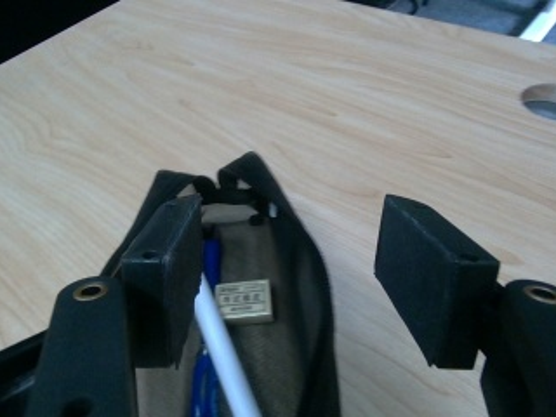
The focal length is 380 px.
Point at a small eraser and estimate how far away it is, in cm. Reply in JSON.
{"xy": [244, 303], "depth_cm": 21.9}
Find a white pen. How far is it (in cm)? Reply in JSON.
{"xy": [226, 357], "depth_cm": 18.4}
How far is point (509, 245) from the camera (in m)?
0.23
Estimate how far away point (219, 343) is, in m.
0.19
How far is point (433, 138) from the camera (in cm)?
29.5
